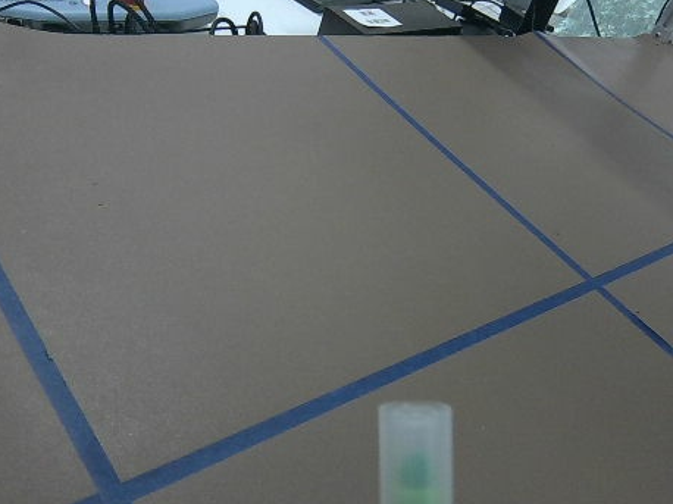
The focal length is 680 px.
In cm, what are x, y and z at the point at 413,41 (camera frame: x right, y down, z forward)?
(9.3, -25.3, 81.7)

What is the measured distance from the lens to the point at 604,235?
1.981 feet

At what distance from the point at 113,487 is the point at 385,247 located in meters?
0.254

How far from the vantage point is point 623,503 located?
378 millimetres

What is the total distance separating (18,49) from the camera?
0.538m

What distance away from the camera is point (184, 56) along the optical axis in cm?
61.2

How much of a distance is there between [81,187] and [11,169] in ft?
0.139

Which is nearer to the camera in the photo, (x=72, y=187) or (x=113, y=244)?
(x=113, y=244)

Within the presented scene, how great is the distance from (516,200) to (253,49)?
0.959 feet

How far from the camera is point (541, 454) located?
388 mm

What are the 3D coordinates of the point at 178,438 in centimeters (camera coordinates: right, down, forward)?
(-7.5, 8.8, 32.7)

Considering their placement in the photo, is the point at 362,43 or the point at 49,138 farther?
the point at 362,43

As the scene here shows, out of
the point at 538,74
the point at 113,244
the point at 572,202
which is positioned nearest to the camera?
the point at 113,244

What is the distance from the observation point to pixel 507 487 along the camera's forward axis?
1.193 feet

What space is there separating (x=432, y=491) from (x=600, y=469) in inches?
11.20

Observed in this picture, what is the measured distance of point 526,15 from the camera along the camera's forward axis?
111.2 cm

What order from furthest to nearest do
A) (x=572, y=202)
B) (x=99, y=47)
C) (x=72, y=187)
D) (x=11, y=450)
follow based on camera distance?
(x=572, y=202) → (x=99, y=47) → (x=72, y=187) → (x=11, y=450)

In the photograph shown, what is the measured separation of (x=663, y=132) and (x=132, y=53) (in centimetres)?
64.8

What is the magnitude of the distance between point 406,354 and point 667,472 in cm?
17.4

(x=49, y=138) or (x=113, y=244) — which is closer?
(x=113, y=244)

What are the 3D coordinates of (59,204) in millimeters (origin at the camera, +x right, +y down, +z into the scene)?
(-168, -29, 423)

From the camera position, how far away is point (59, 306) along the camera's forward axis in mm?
366

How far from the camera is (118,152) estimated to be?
48.1 cm
